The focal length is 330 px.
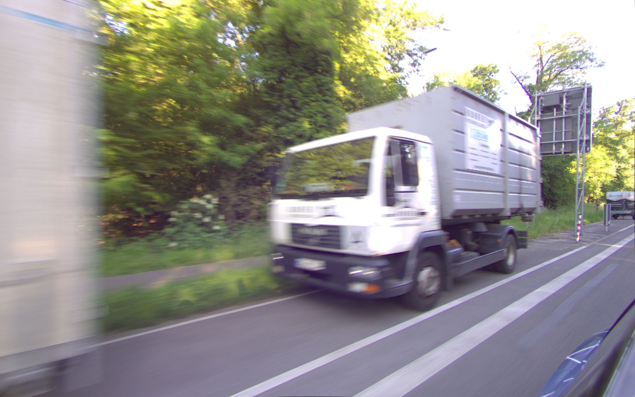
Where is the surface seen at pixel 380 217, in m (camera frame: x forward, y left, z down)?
(3.90, -0.80, 0.26)

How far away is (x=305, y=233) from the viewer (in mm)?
4649

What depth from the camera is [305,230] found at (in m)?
4.67

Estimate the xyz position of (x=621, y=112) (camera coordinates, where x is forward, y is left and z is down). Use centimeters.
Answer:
(7967, -7491, -1906)

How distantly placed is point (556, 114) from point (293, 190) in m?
15.4

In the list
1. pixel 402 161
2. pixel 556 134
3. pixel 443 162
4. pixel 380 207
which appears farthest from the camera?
pixel 556 134

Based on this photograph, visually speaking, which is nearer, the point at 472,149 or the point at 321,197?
the point at 321,197

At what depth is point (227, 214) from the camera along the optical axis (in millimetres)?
11554

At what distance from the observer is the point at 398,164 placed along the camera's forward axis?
4.10 meters

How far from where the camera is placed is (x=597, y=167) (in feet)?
155

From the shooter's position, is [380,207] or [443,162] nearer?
[380,207]

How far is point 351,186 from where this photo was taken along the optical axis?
413 cm

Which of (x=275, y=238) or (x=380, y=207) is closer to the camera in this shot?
(x=380, y=207)

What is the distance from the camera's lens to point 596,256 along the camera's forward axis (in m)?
8.57

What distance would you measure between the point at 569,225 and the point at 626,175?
46.0 m

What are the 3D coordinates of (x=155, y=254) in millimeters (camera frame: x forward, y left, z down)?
(8276, 3969, 1440)

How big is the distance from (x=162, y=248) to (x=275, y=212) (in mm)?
5332

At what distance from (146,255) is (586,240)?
1417 centimetres

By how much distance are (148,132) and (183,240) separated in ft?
10.1

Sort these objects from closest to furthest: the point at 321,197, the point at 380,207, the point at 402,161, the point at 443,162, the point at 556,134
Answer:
the point at 380,207 → the point at 321,197 → the point at 402,161 → the point at 443,162 → the point at 556,134

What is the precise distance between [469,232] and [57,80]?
6217 mm

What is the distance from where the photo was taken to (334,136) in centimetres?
473

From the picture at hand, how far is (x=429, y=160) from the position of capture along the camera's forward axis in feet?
17.6
